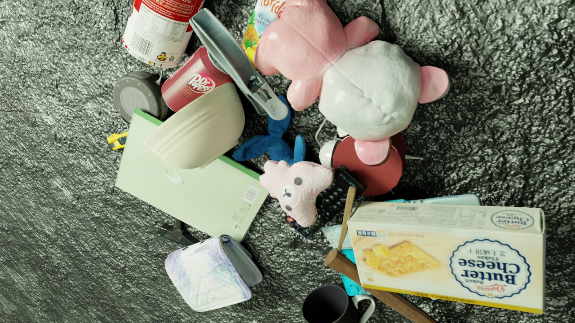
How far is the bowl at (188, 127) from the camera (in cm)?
58.5
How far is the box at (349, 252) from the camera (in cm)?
58.8
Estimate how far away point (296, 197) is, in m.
0.522
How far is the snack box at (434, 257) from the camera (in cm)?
48.9
